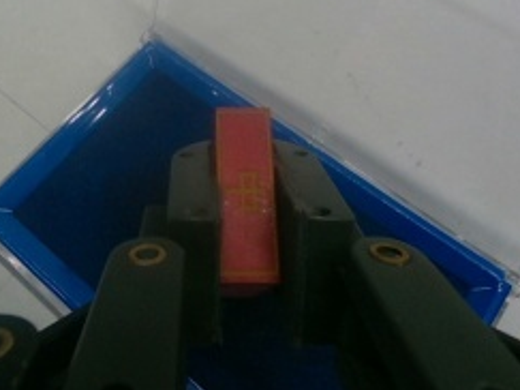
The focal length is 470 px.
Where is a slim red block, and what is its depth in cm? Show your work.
Location: (245, 148)
Opposite edges: (243, 107), (251, 293)
Size in pixels = sqrt((251 - 243)^2 + (293 - 107)^2) = 186 px
Physical size: about 3.8 cm
Depth = focal length * physical size / size in pixels = 470 * 3.8 / 186 = 9.6 cm
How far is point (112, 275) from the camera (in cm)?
6.6
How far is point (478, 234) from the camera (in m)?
0.149
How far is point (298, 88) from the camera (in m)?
0.172
